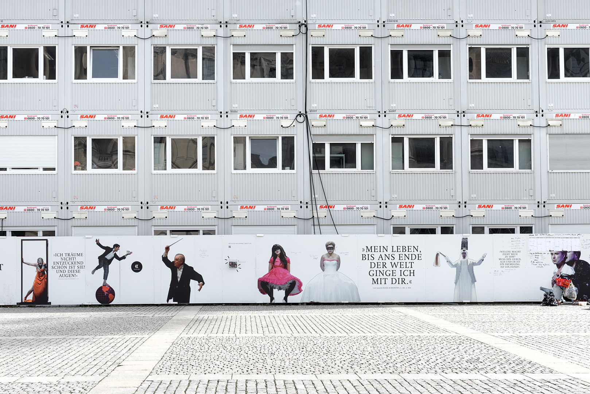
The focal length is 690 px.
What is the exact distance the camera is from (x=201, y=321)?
48.1 feet

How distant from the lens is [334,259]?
19.3 meters

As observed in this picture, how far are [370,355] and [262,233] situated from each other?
12033mm

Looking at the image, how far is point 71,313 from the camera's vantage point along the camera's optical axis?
56.1ft

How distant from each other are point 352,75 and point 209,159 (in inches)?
210

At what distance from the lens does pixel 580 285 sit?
19406 mm

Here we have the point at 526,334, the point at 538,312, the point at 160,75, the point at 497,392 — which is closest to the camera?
the point at 497,392

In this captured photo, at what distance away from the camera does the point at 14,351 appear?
10148 mm

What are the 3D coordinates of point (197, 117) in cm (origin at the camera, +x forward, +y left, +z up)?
(2191, 308, 253)

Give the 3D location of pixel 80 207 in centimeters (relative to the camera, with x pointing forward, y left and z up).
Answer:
(2144, 665, -31)

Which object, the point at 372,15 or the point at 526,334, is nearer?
the point at 526,334

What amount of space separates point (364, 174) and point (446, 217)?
9.58 ft

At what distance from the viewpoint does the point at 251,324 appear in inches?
551

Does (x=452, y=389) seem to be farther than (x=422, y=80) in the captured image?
No

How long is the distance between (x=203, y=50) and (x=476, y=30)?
8.82 meters

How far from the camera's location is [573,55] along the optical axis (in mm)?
22531

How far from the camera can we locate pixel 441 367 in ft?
28.4

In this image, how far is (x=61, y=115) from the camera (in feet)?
71.5

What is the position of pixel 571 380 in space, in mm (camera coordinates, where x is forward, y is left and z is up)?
(7828, -3129, -2076)

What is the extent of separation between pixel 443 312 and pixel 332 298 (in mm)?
3708

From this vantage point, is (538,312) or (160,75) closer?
(538,312)

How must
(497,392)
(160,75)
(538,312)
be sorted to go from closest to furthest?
(497,392), (538,312), (160,75)

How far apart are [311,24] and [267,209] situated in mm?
6111
